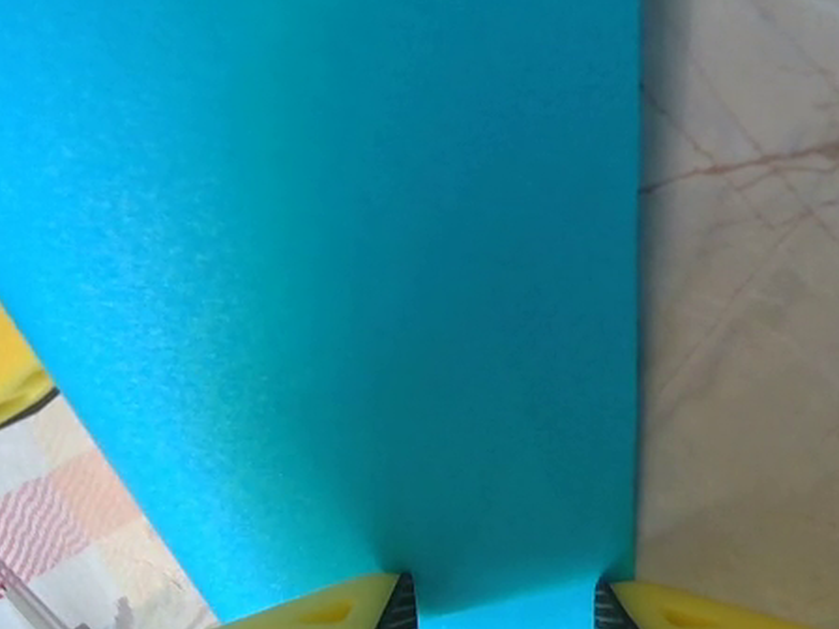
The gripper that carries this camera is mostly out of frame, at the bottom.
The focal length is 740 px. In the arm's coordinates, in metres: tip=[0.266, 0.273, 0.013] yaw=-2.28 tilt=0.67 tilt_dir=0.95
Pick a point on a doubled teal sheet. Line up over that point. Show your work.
Doubled teal sheet: at (278, 150)
Spot straight below the gripper: (526, 594)
Error right in the image: about -0.025 m
Error up in the image: about 0.056 m
Image right, in the arm's axes = (cos(yaw), sin(yaw)) = (cos(-2.28), sin(-2.28)) = (-0.651, -0.759)
Image up, in the arm's axes = (-sin(yaw), cos(yaw)) = (0.759, -0.651)
Move = error right * image right + error up * image up = -0.025 * (-0.651, -0.759) + 0.056 * (0.759, -0.651) = (0.059, -0.017) m
Target = tip + move = (0.266, 0.273) + (0.059, -0.017) = (0.325, 0.256) m
Length of the move = sqrt(0.059^2 + (-0.017)^2) = 0.061 m
Lined up to begin with (within 0.02 m)? 0.061 >= 0.02, so no
